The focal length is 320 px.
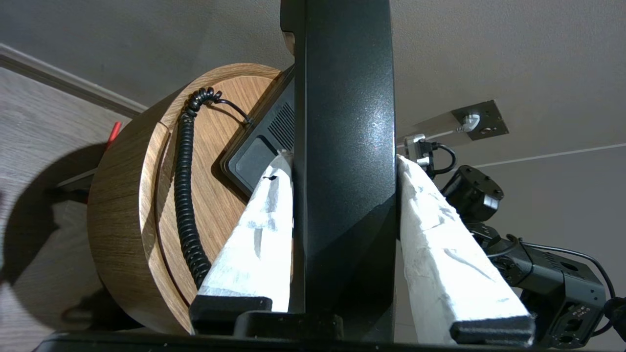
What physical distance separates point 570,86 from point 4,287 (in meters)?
1.279

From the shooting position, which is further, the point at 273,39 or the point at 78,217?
the point at 78,217

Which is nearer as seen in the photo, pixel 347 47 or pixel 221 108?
pixel 347 47

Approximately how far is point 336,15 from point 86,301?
3.172 ft

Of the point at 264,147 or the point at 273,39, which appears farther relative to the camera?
the point at 273,39

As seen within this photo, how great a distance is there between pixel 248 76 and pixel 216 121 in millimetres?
93

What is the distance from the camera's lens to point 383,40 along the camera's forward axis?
108mm

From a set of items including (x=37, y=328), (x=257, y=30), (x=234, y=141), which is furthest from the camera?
(x=37, y=328)

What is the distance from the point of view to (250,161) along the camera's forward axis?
1.262ft

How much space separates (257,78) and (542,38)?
48.1 centimetres

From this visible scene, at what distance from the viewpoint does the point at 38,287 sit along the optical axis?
2.375 ft

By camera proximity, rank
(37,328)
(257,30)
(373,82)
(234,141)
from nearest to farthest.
(373,82) → (234,141) → (257,30) → (37,328)

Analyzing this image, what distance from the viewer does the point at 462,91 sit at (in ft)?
2.266

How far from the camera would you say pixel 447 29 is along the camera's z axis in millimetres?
519

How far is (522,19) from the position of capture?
0.499 metres

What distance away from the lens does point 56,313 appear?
74.6cm

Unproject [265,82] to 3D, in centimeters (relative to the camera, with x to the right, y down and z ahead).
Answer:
(-7.3, -14.0, 46.4)

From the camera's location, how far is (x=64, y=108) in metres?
0.788

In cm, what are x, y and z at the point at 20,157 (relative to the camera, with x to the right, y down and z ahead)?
(-67.2, -4.9, 72.1)

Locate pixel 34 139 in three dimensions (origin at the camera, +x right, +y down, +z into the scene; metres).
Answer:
(-0.660, -0.094, 0.743)

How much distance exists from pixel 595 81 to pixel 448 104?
0.912 feet

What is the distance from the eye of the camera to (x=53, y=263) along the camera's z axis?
745 mm

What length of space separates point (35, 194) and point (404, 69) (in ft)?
2.843
